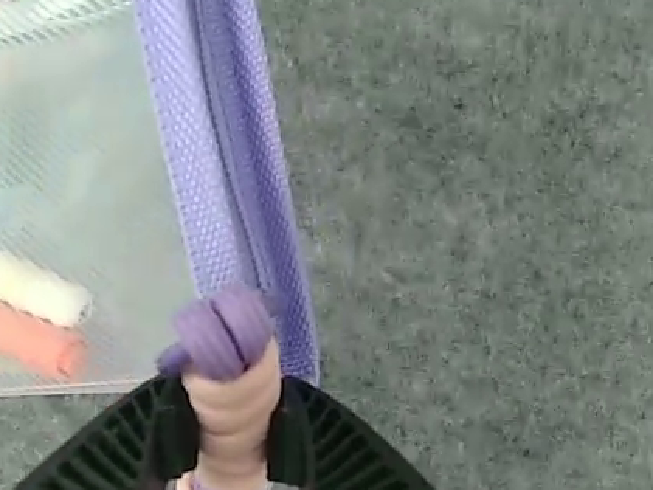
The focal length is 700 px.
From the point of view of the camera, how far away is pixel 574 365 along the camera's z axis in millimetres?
274

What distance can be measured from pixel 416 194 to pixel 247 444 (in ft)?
0.533

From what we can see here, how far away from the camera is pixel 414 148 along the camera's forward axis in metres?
0.268

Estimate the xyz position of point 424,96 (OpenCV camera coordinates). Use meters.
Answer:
(0.036, -0.055, 0.268)

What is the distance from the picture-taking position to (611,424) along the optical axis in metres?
0.275

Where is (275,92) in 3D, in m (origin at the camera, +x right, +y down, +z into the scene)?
(-0.019, -0.056, 0.262)

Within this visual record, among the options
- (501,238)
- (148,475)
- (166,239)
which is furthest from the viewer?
(501,238)

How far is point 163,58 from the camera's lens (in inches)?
5.23

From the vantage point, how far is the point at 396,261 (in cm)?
26.6

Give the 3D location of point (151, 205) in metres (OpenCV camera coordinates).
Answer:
(-0.061, -0.014, 0.240)

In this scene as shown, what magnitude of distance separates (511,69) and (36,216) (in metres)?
0.183

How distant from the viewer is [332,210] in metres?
0.263

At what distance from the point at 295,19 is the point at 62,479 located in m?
0.205

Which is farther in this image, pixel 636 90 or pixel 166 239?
pixel 636 90

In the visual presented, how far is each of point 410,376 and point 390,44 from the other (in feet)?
0.409

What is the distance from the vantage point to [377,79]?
26.6 centimetres

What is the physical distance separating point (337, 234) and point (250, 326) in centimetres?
14.7

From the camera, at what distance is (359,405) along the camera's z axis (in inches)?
10.38

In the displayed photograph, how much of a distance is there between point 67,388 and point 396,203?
14.0 cm

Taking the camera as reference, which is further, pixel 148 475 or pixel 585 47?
pixel 585 47

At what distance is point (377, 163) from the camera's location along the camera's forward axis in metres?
0.266

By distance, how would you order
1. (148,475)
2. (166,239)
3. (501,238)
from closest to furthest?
(148,475), (166,239), (501,238)

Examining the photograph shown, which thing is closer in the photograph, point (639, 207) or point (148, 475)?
point (148, 475)
